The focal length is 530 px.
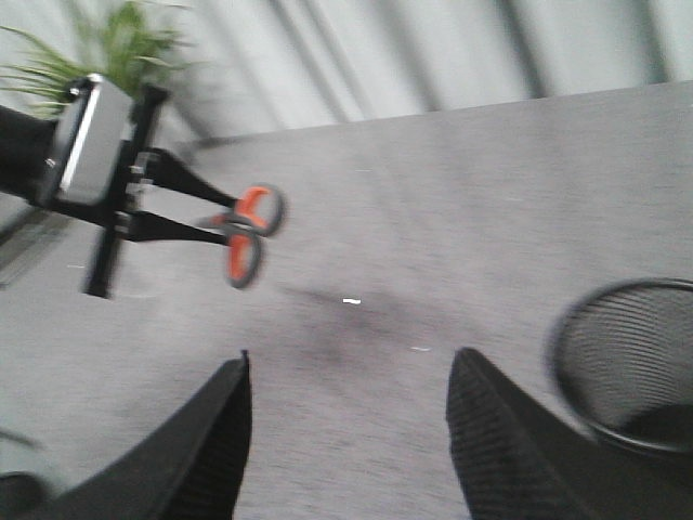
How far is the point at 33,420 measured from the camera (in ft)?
2.027

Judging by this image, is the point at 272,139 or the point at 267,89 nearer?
the point at 267,89

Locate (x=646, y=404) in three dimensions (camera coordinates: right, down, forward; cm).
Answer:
(16.4, 8.6, 29.6)

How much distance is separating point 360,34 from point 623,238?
1.581 feet

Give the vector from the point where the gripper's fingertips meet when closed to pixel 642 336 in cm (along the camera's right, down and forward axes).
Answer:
(14.6, 1.2, 15.2)

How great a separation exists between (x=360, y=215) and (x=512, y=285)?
0.251 meters

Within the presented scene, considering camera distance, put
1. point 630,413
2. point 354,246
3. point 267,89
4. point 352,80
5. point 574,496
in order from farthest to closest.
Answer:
point 267,89 > point 352,80 > point 354,246 > point 630,413 > point 574,496

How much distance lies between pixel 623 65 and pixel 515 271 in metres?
0.307

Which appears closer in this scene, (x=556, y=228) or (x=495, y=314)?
(x=495, y=314)

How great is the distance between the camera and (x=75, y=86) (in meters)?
0.302

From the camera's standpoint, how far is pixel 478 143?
2.097ft

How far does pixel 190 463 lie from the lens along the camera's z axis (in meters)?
0.074

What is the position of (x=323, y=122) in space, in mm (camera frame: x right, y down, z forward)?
(-48, -220, 926)

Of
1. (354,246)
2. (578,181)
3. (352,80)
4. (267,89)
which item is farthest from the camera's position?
(267,89)

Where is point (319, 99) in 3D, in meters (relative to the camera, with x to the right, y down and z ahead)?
(-0.052, -0.250, 0.889)

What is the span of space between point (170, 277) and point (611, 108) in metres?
0.587

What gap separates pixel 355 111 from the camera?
863mm

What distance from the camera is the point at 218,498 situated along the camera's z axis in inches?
3.38

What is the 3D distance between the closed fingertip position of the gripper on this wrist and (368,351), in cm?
33.8

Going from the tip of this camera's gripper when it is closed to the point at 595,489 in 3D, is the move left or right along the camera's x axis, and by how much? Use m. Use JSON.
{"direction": "right", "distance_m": 0.029}

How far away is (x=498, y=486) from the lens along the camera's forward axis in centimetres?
8.5

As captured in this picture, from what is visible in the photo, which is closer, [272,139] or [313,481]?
[313,481]

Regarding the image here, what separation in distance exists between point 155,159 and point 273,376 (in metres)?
0.219

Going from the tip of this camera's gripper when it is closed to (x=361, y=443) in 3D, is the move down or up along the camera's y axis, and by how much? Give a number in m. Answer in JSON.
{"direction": "down", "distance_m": 0.107}

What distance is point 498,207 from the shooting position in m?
0.522

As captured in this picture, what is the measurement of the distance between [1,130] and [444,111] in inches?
22.49

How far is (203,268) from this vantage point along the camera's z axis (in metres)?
0.722
